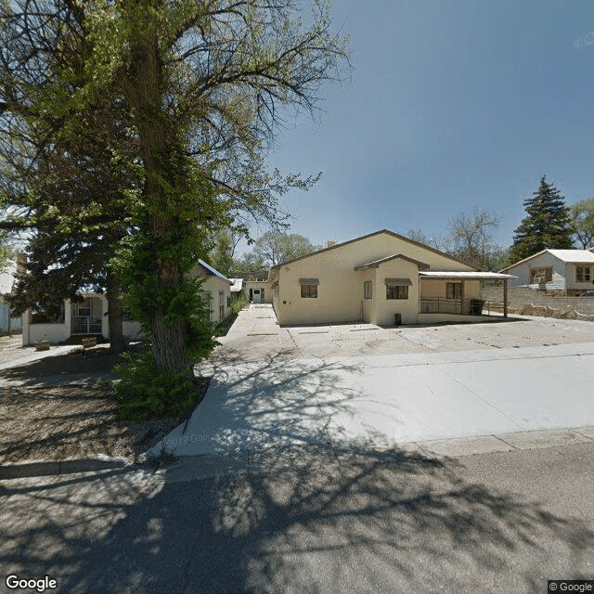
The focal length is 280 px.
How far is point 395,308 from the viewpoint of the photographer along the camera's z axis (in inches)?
607

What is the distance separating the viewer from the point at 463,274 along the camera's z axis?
55.0 ft

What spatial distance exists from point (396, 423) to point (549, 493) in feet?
5.86

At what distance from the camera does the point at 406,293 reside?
615 inches

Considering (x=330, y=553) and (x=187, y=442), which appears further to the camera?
(x=187, y=442)

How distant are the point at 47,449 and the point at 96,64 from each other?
17.8 feet

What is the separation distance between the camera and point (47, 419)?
4.48 m

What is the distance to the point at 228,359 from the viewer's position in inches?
327

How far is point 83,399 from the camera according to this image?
5375mm

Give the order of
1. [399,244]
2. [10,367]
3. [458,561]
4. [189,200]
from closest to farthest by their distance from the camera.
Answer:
[458,561] → [189,200] → [10,367] → [399,244]

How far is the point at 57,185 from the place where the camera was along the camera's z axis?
593 centimetres

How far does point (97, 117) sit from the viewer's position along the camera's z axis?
5203mm

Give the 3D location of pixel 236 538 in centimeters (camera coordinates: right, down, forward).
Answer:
(-50, 201, 230)

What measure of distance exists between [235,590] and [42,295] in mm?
12295

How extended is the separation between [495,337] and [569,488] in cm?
888

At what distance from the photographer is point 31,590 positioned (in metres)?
1.95

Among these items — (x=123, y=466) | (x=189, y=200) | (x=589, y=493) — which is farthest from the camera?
(x=189, y=200)

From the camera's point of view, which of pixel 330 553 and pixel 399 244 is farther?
pixel 399 244

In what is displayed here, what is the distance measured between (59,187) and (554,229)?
154 feet

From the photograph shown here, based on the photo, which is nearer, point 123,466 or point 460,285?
point 123,466

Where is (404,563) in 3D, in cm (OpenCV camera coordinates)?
(78, 195, 203)

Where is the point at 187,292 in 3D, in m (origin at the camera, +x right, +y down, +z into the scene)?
(-1.96, -0.08, 4.99)

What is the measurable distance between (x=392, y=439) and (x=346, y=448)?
2.24ft
